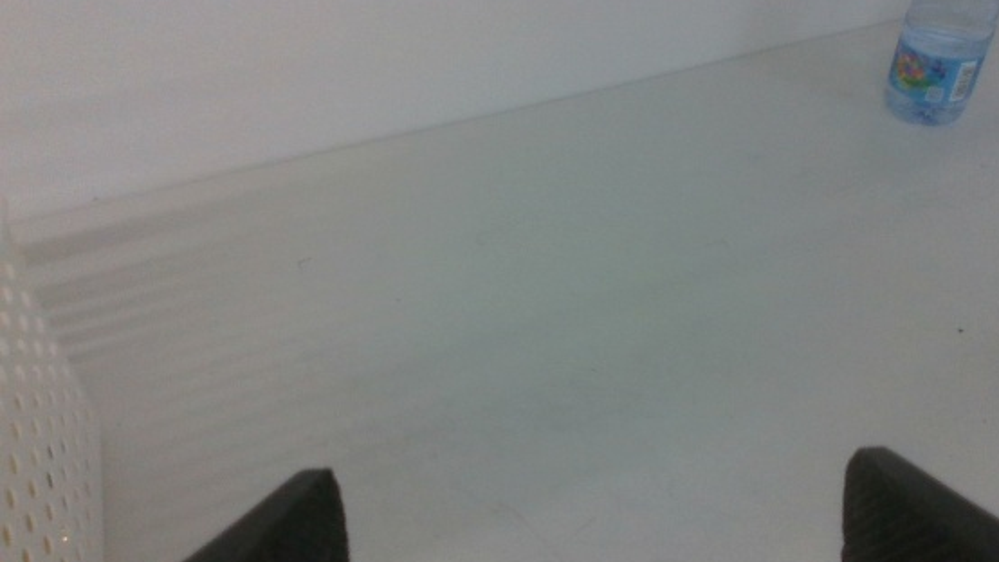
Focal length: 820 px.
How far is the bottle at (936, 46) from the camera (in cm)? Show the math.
Actual span ≈ 6.1 cm
Opposite edges: (900, 36), (981, 59)
Span in the image = √((981 - 900)² + (59 - 36)²) = 84 px
Depth = focal length · actual span / span in the image = 820 · 6.1 / 84 = 59.5 cm
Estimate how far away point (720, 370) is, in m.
0.480
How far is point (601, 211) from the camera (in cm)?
59.3
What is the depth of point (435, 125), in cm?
67.2
